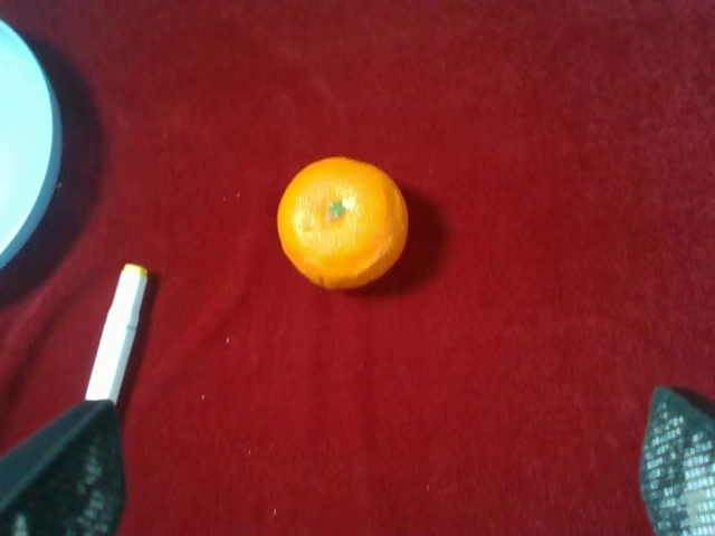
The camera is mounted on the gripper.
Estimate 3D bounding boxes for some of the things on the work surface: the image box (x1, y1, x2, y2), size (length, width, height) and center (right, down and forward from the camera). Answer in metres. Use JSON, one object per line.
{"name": "orange tangerine", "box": [277, 156, 408, 289], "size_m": [0.069, 0.069, 0.054], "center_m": [-0.007, -0.021, 0.388]}

